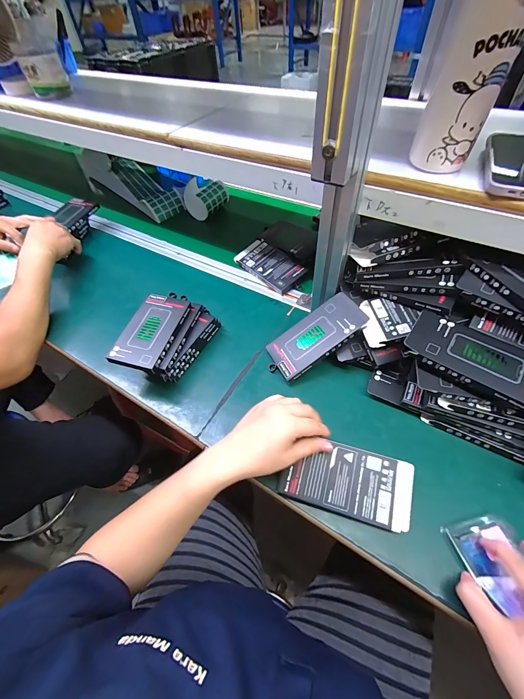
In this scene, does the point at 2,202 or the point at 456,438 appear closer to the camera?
the point at 456,438

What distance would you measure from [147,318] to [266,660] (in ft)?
1.37

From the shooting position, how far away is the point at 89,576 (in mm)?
288

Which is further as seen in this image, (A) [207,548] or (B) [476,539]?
(A) [207,548]

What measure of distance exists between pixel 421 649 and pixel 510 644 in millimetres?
215

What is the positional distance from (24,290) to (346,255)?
1.812 feet

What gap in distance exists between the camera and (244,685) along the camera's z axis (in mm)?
207

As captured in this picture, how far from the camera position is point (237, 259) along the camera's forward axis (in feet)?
2.04

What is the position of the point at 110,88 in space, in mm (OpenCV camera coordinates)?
(-525, -902, 1015)

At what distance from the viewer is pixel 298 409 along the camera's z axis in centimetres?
36.1

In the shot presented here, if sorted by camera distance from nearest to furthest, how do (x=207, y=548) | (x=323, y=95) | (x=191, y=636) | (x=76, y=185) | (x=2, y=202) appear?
(x=191, y=636) < (x=323, y=95) < (x=207, y=548) < (x=2, y=202) < (x=76, y=185)

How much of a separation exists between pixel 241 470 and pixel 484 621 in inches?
10.16

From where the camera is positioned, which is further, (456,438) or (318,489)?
(456,438)

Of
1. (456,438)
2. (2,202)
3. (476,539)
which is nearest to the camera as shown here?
(476,539)

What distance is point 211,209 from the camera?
723mm

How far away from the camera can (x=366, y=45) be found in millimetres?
231

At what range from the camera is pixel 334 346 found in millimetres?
437

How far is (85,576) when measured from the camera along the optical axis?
0.939ft

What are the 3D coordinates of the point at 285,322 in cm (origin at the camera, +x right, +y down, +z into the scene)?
(4.3, -5.0, 53.6)

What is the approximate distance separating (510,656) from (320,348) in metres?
0.34

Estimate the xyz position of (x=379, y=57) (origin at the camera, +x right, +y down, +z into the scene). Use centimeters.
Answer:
(10.4, -25.9, 26.1)

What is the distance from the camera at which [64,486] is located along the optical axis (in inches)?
26.28

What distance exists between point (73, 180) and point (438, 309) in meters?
1.40
